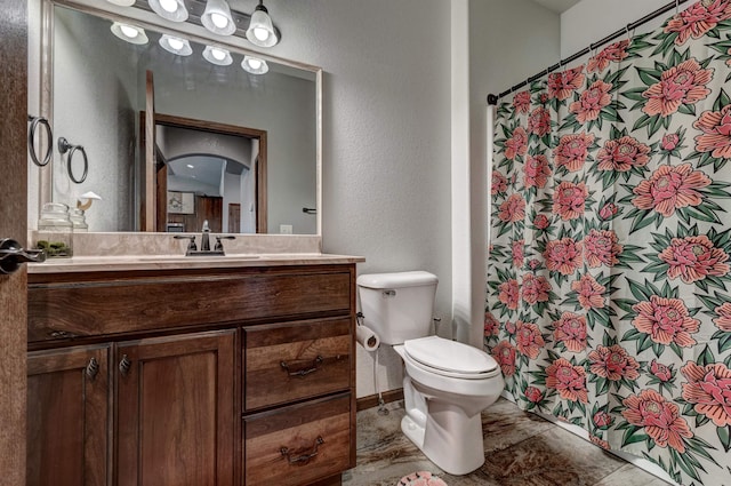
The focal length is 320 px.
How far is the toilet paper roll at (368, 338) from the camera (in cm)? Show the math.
Opposite edges: (355, 327), (379, 345)
True size: about 14.6 cm
Size in the image = sqrt((379 - 355)^2 + (345 - 327)^2) = 30 px
Distance = focal length * true size / size in the image = 320 * 14.6 / 30 = 155.7 cm
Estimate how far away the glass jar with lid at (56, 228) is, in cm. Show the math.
Opposite edges: (54, 202), (54, 257)
True size: about 20.2 cm
Size in the image = 257 - 202 = 55 px
Distance = focal length * true size / size in the image = 320 * 20.2 / 55 = 117.5 cm
